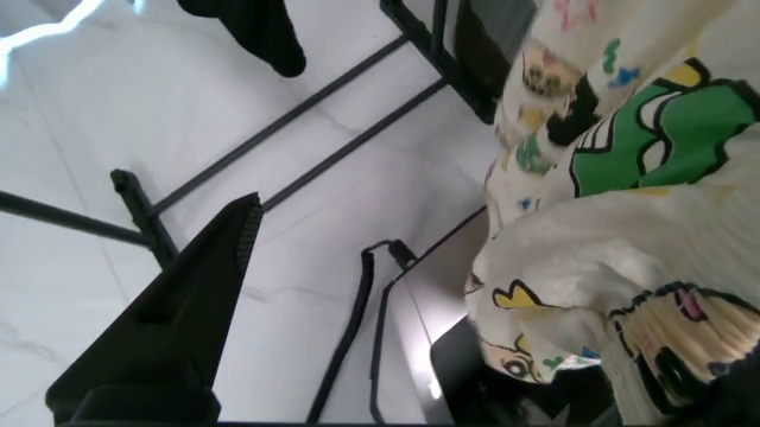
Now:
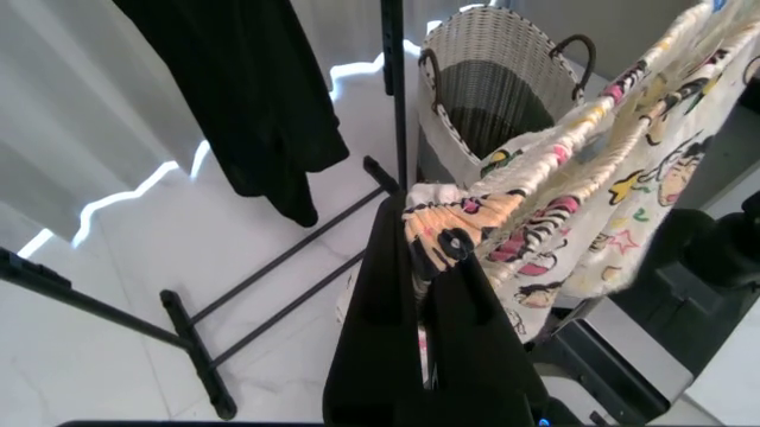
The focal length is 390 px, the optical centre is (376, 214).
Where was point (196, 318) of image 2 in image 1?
[160, 206]
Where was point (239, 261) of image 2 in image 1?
[212, 134]
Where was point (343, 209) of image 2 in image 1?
[352, 65]
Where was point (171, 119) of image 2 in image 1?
out of view
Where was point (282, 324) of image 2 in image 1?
[270, 217]
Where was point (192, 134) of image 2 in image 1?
out of view
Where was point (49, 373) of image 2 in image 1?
out of view
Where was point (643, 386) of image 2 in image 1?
out of view
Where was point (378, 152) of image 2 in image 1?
out of view
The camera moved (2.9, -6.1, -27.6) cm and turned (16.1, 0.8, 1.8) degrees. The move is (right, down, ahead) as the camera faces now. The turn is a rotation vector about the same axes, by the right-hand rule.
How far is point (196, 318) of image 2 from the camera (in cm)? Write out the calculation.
Match in image 1: (160, 206)
Lens distortion: small
With the camera's turn undone = (160, 206) rotated by (-16.1, -0.8, -1.8) degrees = (146, 326)
Shift in x = 146 - 196 = -50 px
Pixels from centre = 146 - 376 = -230 px
Depth = (focal length * move right - pixels from centre * move ahead) / shift = (390 * 2.9 - (-230) * (-27.6)) / (-50) = (1131 - 6348) / (-50) = -5217 / (-50) = 104.3 cm
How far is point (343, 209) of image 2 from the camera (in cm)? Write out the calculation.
Match in image 1: (352, 65)
Lens distortion: small
With the camera's turn undone = (352, 65) rotated by (-16.1, -0.8, -1.8) degrees = (345, 182)
Shift in y = 182 - 209 = -27 px
Pixels from centre = 182 - 214 = -32 px
Depth = (focal length * move down - pixels from centre * move ahead) / shift = (390 * (-6.1) - (-32) * (-27.6)) / (-27) = (-2379 - 883.2) / (-27) = -3262.2 / (-27) = 120.8 cm
